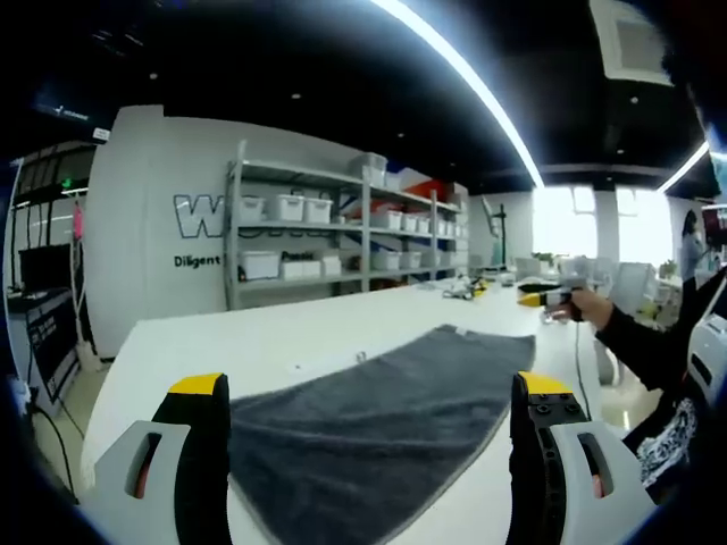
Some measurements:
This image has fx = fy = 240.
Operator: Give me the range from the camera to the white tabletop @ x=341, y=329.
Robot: I'd estimate 2.5 feet.
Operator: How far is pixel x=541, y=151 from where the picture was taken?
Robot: It's about 9.9 feet away.
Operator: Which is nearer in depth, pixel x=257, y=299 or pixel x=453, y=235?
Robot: That's pixel x=257, y=299.
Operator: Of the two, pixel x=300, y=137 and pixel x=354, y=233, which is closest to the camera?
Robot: That would be pixel x=300, y=137.
